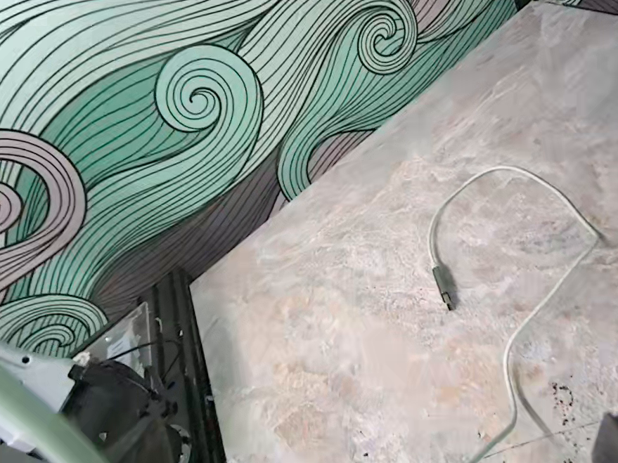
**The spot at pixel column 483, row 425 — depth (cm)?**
It's 39.5 cm away.

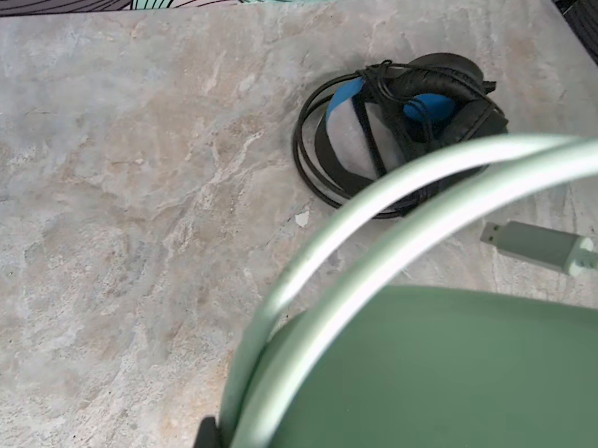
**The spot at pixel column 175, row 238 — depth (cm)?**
It's 38.1 cm away.

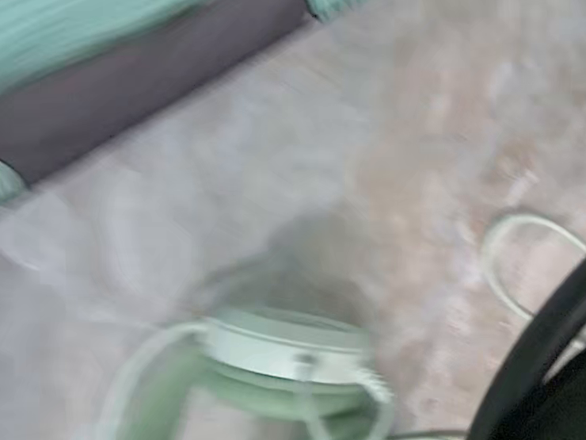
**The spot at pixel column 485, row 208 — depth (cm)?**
It's 35.1 cm away.

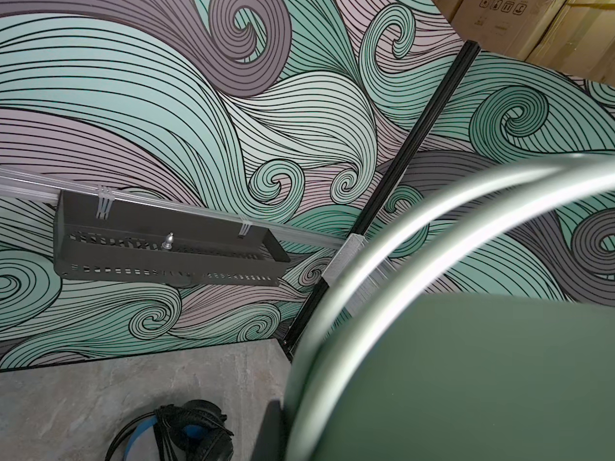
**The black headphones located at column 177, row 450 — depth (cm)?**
It's 63.5 cm away.

